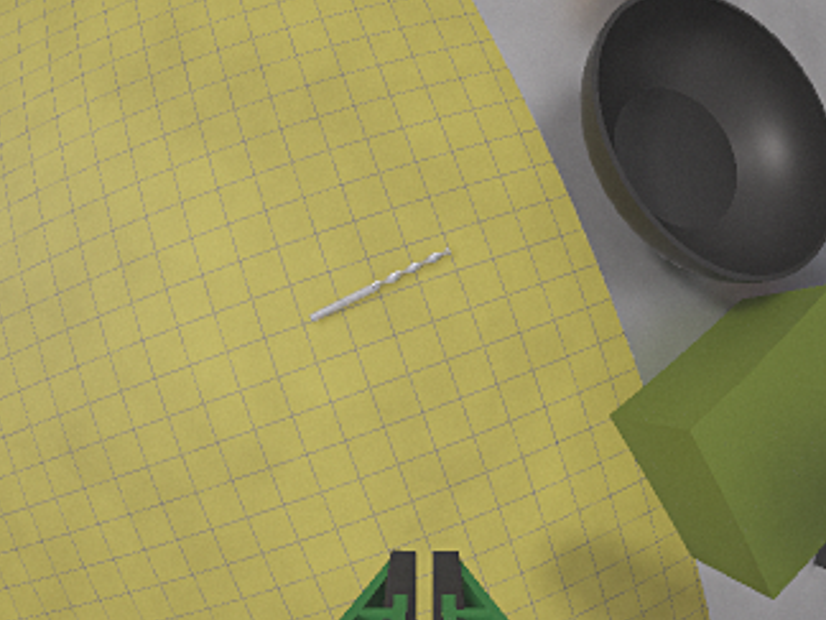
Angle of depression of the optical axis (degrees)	81
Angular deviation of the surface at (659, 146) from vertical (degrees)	90
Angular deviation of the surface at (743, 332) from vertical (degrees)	0
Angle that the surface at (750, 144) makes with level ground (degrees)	37
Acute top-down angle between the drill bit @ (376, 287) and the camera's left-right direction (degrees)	27
